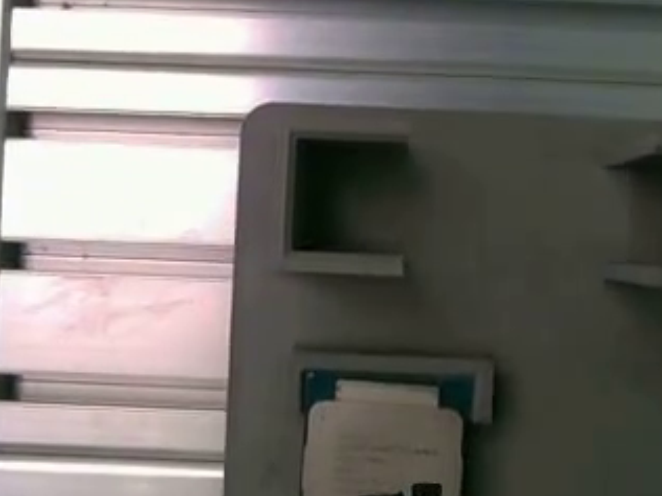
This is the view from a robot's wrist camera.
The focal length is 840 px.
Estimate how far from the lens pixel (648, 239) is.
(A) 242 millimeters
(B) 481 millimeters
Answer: A
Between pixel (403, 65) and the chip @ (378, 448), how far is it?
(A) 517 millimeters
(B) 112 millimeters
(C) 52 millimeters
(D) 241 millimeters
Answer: B
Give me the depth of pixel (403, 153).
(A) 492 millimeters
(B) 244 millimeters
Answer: B
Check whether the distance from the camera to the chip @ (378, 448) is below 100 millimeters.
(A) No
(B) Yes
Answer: A
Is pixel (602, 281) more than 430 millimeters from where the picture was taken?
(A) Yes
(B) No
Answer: B
